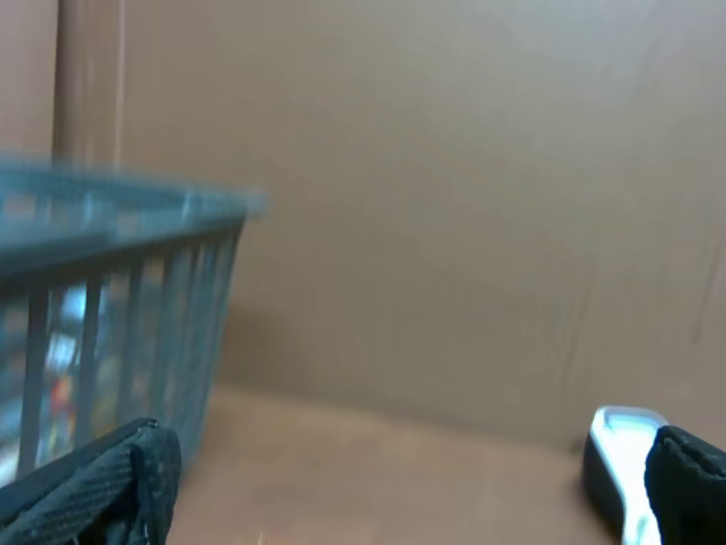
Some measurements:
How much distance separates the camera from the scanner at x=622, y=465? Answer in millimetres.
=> roughly 473 millimetres
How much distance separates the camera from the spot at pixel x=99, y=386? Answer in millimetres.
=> roughly 302 millimetres
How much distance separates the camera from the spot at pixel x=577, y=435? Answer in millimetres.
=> roughly 630 millimetres
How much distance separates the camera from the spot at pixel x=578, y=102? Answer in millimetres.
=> roughly 561 millimetres
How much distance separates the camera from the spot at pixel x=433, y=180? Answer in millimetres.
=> roughly 618 millimetres
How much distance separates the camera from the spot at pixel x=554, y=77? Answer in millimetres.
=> roughly 562 millimetres
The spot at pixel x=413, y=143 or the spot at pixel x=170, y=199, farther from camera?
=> the spot at pixel x=413, y=143
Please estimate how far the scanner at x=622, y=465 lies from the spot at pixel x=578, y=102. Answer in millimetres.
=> roughly 408 millimetres
